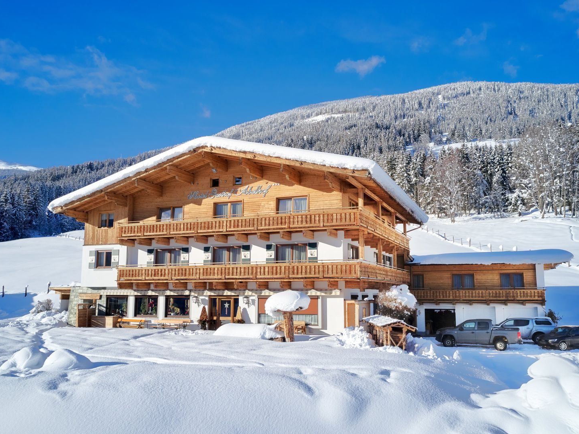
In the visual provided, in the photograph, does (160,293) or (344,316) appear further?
(160,293)

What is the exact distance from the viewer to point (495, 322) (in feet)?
97.0

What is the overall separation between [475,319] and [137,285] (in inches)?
769

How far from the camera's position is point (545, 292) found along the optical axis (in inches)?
1358

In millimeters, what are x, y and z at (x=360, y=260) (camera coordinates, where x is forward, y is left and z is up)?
(23466, -3624, -2208)

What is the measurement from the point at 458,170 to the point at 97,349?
67.5m

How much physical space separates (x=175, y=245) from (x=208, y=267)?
395 centimetres

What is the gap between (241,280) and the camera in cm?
2503

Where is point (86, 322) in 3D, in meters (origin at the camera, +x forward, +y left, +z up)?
(28.50, 12.58, -6.52)

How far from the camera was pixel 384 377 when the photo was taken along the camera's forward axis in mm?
10857

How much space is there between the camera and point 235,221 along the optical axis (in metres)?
25.7

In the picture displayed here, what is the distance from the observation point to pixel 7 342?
1657 centimetres

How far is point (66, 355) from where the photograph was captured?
36.1ft

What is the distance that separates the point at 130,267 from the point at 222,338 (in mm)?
11136

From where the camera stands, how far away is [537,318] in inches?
946

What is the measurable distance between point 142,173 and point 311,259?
11.5 metres

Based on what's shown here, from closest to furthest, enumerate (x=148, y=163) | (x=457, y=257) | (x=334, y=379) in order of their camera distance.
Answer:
(x=334, y=379) < (x=148, y=163) < (x=457, y=257)

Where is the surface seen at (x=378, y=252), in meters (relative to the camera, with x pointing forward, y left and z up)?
(28.00, -5.45, -2.17)

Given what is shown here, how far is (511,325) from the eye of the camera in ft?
78.9

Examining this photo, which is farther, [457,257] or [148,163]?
[457,257]

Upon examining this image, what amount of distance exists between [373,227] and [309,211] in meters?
3.60

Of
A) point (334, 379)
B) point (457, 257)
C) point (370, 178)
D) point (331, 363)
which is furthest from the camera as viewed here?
point (457, 257)
